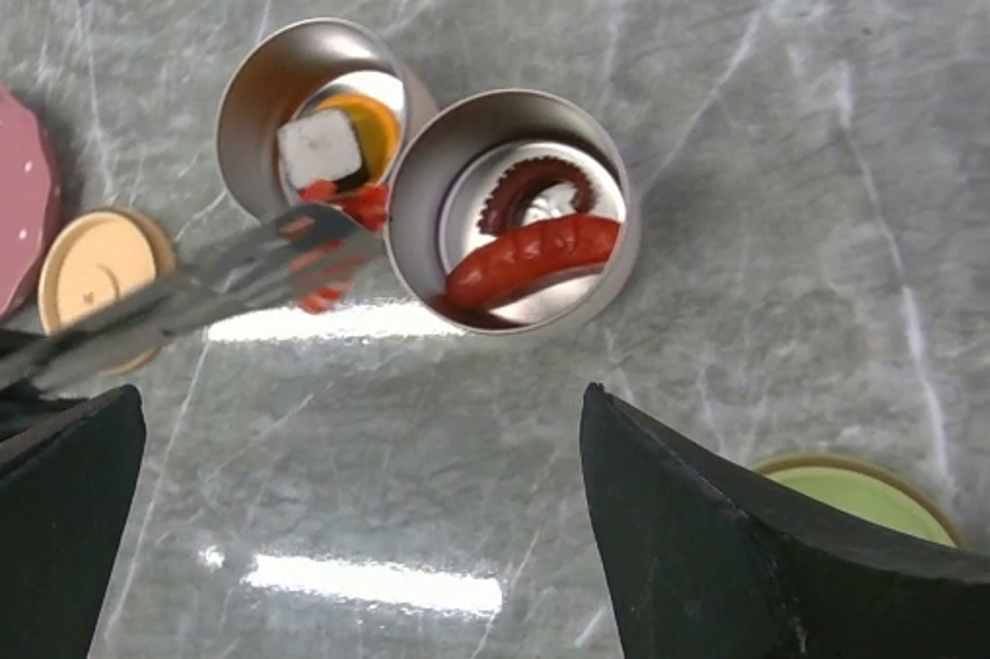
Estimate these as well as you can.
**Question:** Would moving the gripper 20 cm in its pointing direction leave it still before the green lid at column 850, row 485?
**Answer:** No.

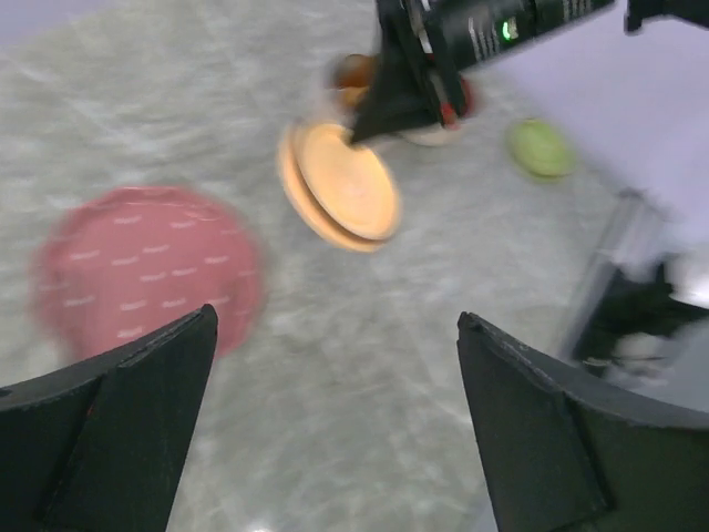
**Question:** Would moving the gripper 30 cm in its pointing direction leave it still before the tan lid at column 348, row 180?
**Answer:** No.

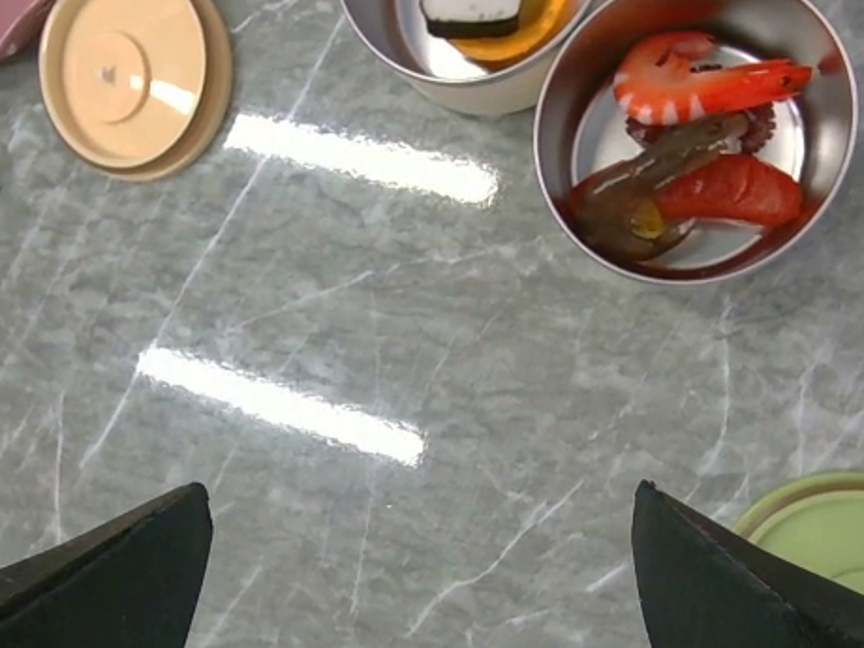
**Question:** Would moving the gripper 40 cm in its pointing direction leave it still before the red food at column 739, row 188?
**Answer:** No.

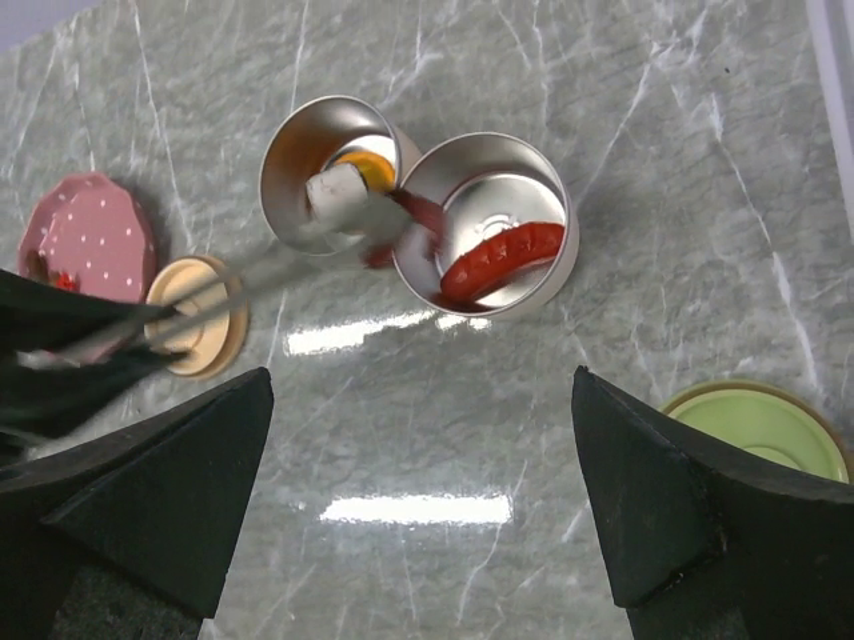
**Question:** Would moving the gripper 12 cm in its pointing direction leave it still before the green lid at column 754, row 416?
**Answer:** No.

